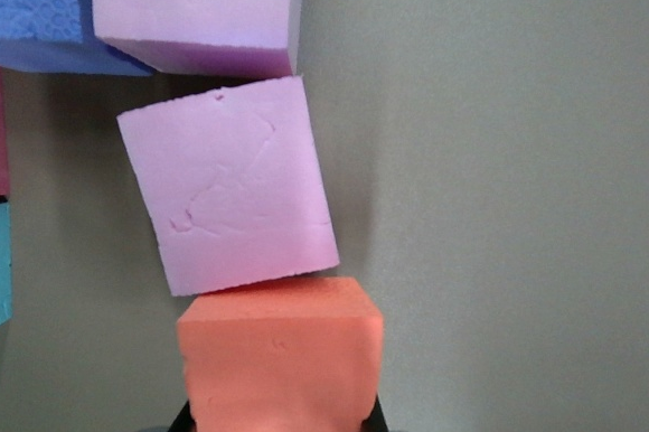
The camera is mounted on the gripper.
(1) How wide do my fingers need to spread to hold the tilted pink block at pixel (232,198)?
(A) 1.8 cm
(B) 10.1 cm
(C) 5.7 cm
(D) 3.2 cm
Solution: C
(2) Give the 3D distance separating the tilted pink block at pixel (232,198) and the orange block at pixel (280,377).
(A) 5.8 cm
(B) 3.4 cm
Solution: A
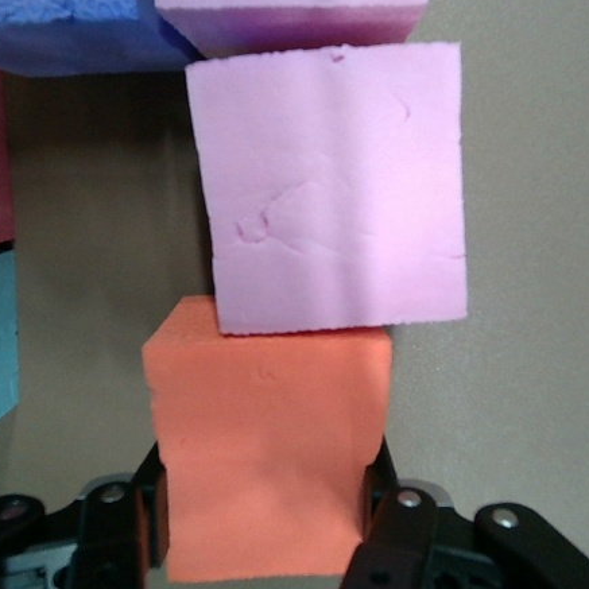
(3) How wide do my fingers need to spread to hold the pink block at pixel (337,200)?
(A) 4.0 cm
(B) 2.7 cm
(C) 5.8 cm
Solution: C
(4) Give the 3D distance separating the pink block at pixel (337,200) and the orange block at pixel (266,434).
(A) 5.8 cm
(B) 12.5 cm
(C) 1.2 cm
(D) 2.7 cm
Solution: A
